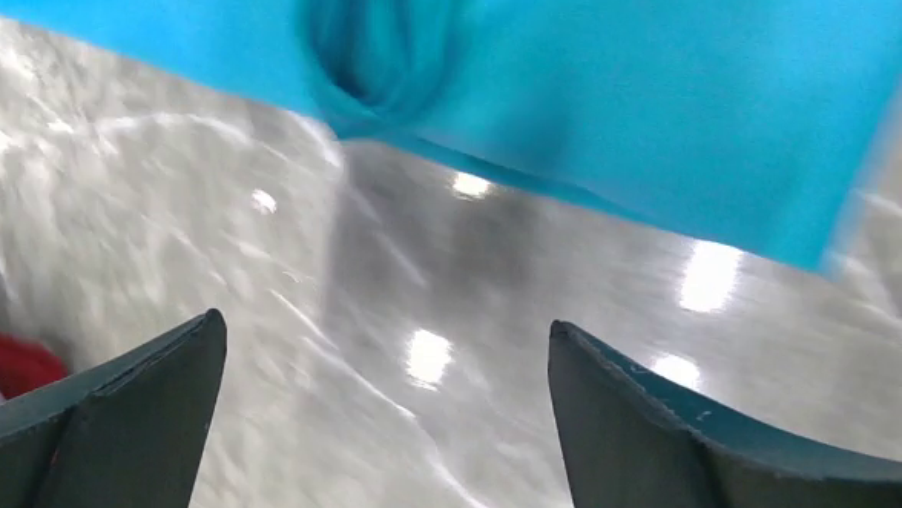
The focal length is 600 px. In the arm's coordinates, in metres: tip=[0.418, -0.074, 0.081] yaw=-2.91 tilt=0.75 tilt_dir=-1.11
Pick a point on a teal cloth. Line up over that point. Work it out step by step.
Teal cloth: pixel (672, 59)
Spot straight below the gripper: (434, 283)
Error right in the picture ~ 0.075 m
Error up in the picture ~ 0.075 m
Picture right, in the arm's axes = (cos(yaw), sin(yaw)) = (cos(-2.91), sin(-2.91)) = (-0.973, -0.230)
Picture up, in the arm's axes = (-sin(yaw), cos(yaw)) = (0.230, -0.973)
Move = error right * picture right + error up * picture up = 0.075 * (-0.973, -0.230) + 0.075 * (0.230, -0.973) = (-0.056, -0.090) m
Goal = tip + move = (0.418, -0.074) + (-0.056, -0.090) = (0.362, -0.164) m
Length of the move = sqrt((-0.056)**2 + (-0.090)**2) = 0.106 m
Lined up before moving (within 0.02 m)? 0.106 >= 0.02, so no
